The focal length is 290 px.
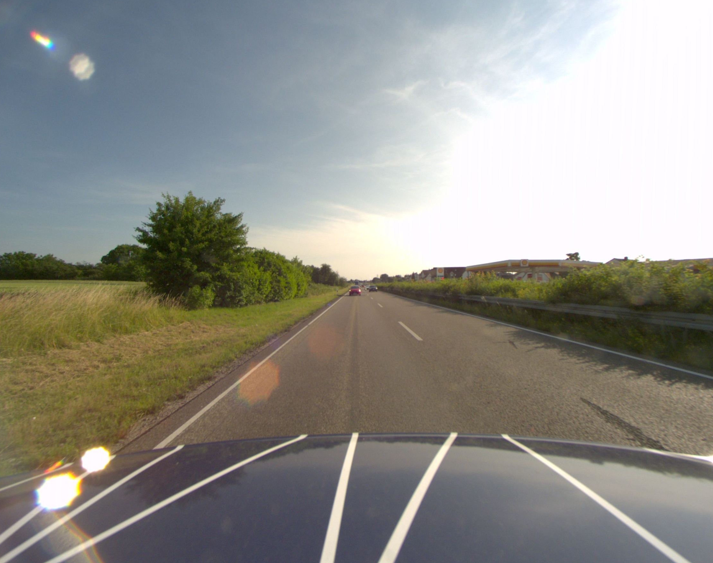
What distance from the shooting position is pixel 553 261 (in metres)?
46.8

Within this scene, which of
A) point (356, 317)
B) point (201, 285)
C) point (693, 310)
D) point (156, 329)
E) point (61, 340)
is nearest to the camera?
point (693, 310)

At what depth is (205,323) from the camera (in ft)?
41.1

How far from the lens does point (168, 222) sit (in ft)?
56.1

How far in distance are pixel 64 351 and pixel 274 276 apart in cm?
1732

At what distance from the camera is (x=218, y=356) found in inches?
287

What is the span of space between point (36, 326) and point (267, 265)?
18.5 meters

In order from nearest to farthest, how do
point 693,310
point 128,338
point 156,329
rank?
point 693,310
point 128,338
point 156,329

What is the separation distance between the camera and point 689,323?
5.72m

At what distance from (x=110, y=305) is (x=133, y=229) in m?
7.76

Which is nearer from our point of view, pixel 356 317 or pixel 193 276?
pixel 356 317

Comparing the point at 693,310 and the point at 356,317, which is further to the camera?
the point at 356,317

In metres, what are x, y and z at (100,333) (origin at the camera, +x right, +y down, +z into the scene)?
(-7.25, 1.48, 8.18)

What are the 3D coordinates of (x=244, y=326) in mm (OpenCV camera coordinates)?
(-5057, 2026, 12972)

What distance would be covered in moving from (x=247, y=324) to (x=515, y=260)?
149 feet

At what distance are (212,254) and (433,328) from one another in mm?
14544

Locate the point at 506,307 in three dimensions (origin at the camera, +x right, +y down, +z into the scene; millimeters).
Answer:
(6683, 1197, 13087)

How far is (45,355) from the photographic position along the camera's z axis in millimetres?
6303

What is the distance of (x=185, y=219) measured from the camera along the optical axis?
1708 cm

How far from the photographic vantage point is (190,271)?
15.7m

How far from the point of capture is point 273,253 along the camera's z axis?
27637 mm

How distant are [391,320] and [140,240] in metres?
14.7
